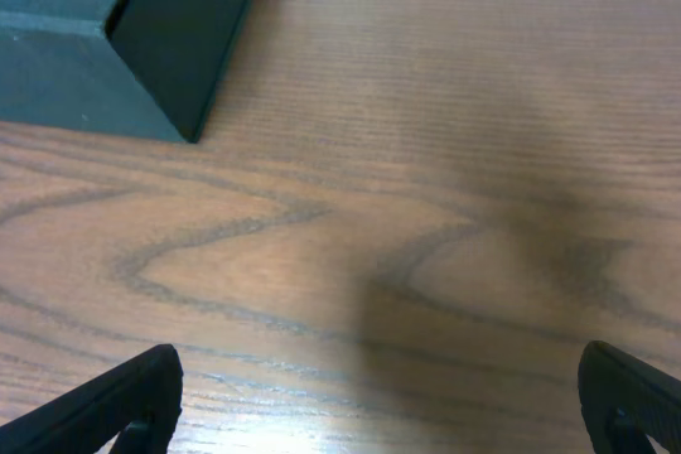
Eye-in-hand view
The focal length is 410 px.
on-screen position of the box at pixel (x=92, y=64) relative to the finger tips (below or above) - above
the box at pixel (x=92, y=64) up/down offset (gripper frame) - 0.061 m up
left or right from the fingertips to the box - left
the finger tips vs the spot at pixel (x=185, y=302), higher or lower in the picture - lower
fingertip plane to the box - 0.118 m
